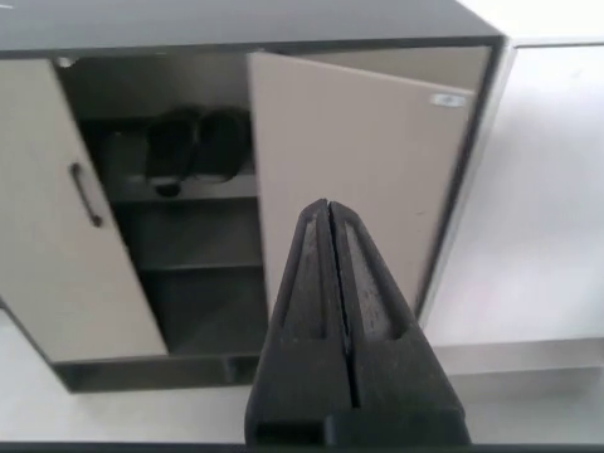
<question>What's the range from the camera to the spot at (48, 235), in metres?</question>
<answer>about 0.655 m</answer>
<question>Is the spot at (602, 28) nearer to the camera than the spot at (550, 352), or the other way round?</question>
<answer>the spot at (602, 28)</answer>
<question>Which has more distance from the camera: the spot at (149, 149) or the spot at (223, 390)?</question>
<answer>the spot at (223, 390)</answer>
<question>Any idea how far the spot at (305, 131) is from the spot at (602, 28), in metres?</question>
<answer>about 0.395 m</answer>
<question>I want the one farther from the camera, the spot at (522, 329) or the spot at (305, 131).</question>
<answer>the spot at (522, 329)</answer>
